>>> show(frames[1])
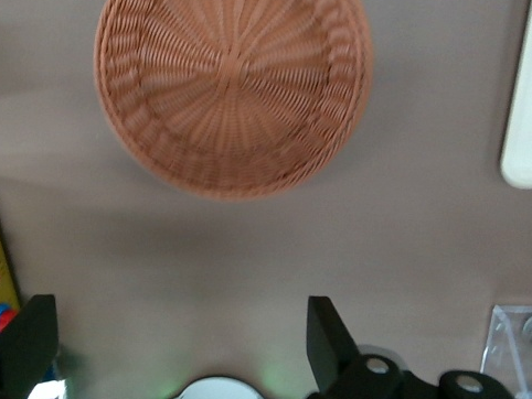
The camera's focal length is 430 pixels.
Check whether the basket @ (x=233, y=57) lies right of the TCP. Yes.
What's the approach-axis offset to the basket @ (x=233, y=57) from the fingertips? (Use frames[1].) 34.8 cm.
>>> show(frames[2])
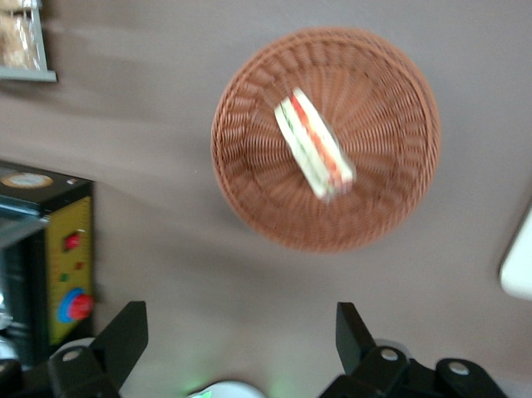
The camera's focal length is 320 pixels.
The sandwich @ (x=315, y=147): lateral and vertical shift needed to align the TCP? Right: 6.8 cm; up: 8.0 cm.
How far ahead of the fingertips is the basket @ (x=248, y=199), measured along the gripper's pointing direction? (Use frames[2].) 31.5 cm.
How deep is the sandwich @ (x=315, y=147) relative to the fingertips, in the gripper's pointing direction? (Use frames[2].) 22.6 cm.
